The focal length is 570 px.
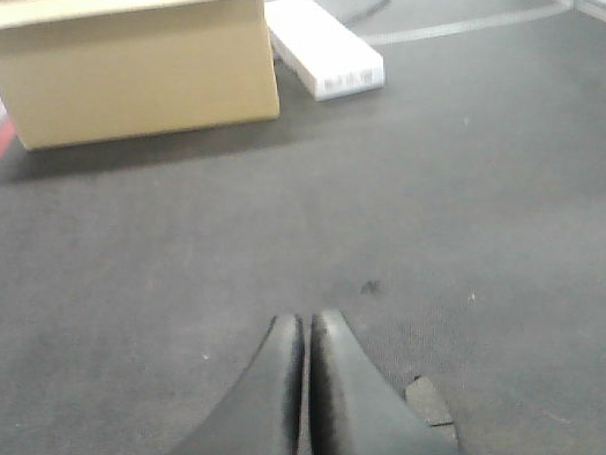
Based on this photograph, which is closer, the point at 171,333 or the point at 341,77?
the point at 171,333

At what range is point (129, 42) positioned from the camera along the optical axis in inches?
35.97

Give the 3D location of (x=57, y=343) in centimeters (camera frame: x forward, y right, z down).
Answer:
(60.3, -25.4, 12.0)

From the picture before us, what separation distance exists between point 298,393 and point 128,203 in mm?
773

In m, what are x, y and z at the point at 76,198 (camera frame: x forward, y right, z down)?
(0.857, -0.336, -0.044)

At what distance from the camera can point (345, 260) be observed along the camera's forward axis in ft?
2.170

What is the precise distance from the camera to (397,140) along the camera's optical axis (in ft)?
2.939

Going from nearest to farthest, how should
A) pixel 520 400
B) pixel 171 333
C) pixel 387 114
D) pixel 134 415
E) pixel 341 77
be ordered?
pixel 520 400 < pixel 134 415 < pixel 171 333 < pixel 387 114 < pixel 341 77

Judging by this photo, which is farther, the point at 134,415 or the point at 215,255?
the point at 215,255

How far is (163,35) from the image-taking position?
2.992 feet

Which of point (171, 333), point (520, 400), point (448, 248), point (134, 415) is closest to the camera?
point (520, 400)

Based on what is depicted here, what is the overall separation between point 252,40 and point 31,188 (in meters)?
0.418

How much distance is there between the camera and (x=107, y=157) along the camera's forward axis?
95.7 cm

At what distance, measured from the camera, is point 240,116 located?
1006 millimetres

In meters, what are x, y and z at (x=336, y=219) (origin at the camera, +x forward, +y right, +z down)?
(0.730, 0.042, -0.009)

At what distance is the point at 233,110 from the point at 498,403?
68.6cm

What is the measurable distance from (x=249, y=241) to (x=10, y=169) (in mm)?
502

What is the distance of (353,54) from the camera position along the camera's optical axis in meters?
1.106

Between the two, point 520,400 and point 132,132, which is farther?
point 132,132

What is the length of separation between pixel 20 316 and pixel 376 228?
0.419 meters

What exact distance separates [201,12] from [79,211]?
36.3 centimetres

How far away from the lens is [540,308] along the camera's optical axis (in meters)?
0.564

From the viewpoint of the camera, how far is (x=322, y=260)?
0.666 m
